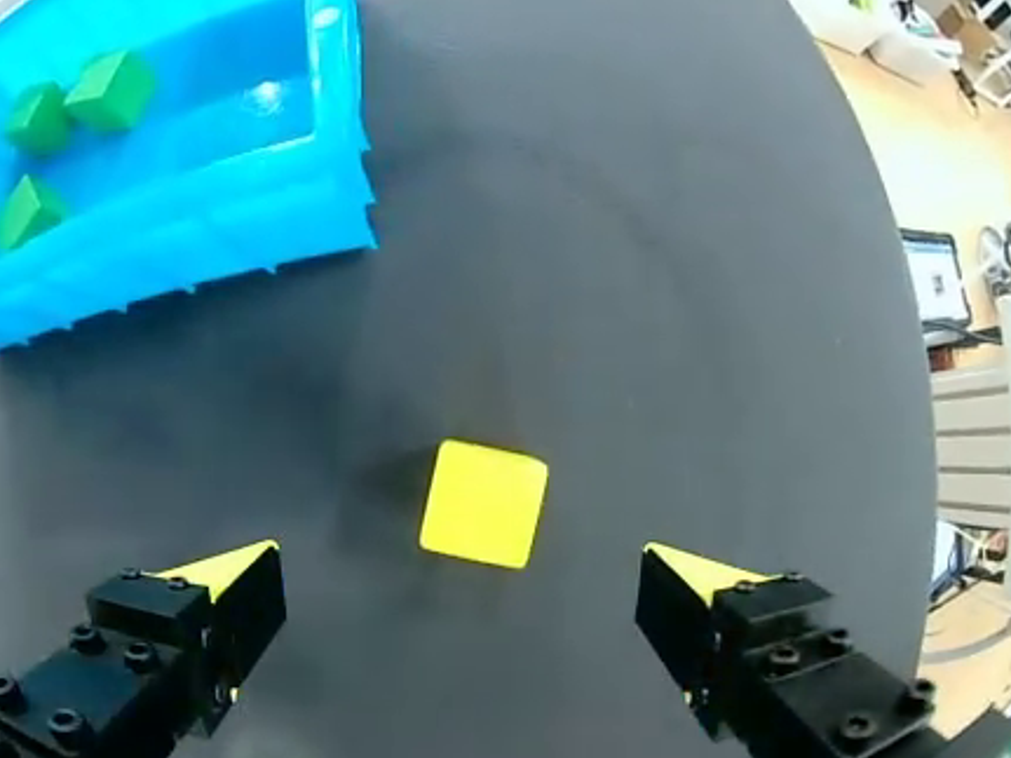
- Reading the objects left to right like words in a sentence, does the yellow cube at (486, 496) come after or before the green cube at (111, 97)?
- after
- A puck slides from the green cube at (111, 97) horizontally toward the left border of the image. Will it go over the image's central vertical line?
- no
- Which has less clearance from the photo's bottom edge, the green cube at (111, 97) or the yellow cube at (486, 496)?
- the yellow cube
